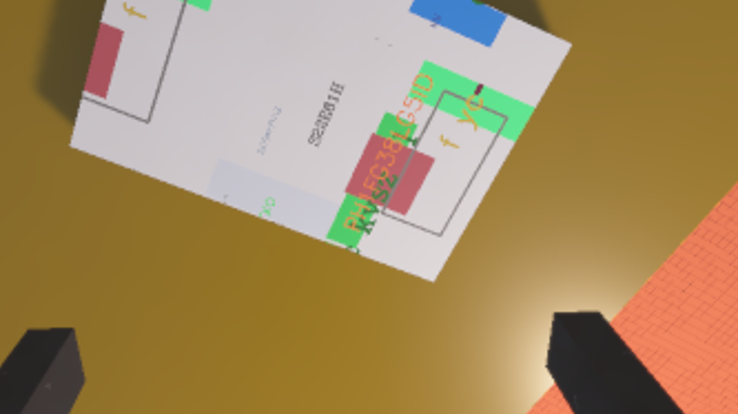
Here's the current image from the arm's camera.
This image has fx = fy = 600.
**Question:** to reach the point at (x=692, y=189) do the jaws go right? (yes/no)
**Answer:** Yes.

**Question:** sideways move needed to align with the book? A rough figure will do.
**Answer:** Roughly 3 millimeters left for the book.

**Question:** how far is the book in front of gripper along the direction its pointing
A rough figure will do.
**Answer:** Around 220 millimeters to go.

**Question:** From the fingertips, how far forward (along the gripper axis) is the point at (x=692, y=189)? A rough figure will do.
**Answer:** 237 millimeters ahead.

